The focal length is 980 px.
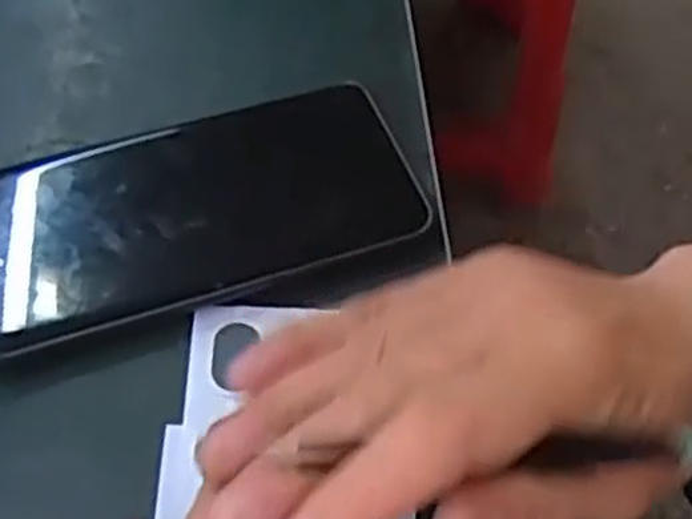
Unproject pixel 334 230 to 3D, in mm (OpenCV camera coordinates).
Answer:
(-4, -10, 345)

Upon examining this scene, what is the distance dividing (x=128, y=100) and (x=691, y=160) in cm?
102.9

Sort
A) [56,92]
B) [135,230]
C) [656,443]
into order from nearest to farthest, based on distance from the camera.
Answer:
1. [656,443]
2. [135,230]
3. [56,92]

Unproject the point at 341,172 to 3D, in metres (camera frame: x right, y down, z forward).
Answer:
(-0.002, -0.032, 0.359)

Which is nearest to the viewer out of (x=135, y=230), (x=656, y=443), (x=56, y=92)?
(x=656, y=443)

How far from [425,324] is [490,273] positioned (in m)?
0.024

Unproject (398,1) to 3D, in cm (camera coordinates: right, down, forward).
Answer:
(2.2, -10.8, 41.4)

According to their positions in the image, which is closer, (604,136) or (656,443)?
(656,443)

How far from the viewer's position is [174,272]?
32.9 cm

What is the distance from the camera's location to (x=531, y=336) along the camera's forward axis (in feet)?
0.764

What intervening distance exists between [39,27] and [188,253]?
0.445 feet

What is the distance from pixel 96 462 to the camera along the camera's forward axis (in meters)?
0.301

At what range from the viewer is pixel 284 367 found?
256 mm

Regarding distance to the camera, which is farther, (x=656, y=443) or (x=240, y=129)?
(x=240, y=129)

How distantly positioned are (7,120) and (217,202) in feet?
0.312

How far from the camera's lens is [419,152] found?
37.3 centimetres

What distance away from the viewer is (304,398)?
9.73 inches

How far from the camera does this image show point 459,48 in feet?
4.299

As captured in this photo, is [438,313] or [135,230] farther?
[135,230]

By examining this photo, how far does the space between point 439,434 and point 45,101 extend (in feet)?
0.781

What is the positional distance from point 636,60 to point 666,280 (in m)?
1.142

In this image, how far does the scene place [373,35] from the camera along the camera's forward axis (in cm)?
40.3

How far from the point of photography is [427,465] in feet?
0.690
